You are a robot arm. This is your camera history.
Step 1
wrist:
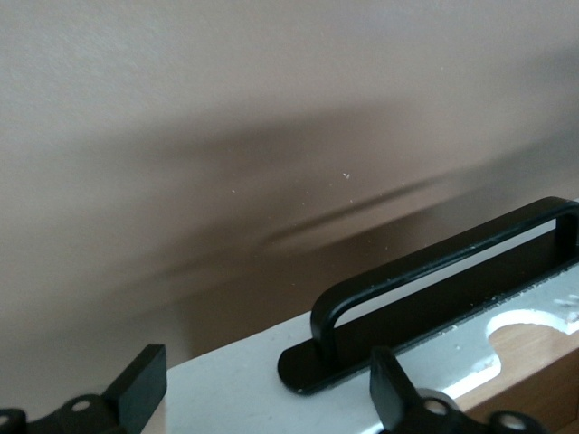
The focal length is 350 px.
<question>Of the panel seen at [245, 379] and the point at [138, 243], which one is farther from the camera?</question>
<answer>The point at [138, 243].</answer>
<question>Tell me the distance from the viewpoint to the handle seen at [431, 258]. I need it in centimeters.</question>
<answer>Approx. 16.3 centimetres.</answer>
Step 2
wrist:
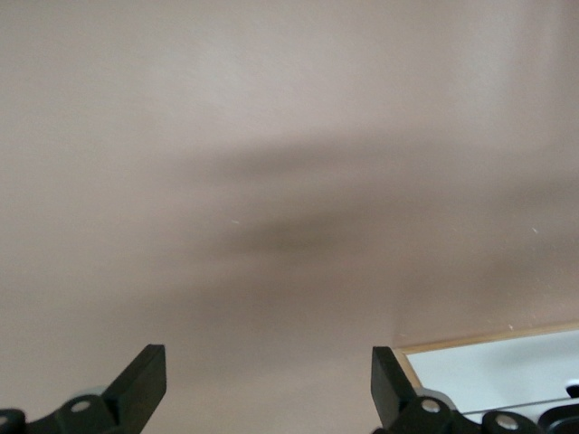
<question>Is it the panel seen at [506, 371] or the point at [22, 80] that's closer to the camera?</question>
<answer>The point at [22, 80].</answer>
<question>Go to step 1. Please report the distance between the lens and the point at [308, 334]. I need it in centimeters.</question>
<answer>Approx. 18.2 centimetres.</answer>
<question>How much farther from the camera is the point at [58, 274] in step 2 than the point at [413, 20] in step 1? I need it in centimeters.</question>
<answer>11.3 centimetres.</answer>
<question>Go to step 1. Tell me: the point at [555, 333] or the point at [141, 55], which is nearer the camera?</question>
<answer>The point at [555, 333].</answer>
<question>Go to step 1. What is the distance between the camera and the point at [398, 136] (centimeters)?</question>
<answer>Approx. 31.0 centimetres.</answer>
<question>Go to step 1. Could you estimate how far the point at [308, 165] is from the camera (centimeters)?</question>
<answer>Approx. 28.7 centimetres.</answer>
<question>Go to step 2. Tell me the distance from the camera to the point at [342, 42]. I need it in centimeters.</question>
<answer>Approx. 33.7 centimetres.</answer>
